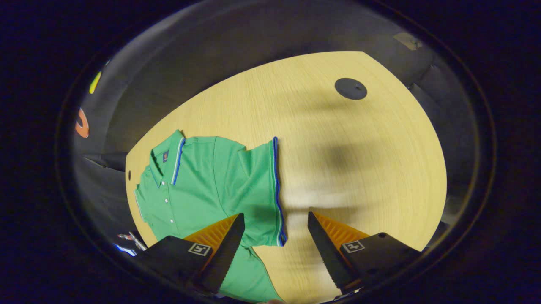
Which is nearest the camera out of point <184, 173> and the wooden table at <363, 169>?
the wooden table at <363, 169>
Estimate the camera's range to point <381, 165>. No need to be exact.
131 mm
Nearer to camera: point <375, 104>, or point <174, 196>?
point <375, 104>
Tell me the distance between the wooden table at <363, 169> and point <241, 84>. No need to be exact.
264 mm
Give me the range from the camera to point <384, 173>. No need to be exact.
127 mm
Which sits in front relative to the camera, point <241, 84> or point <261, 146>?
point <261, 146>
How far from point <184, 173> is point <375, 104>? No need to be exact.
355 mm
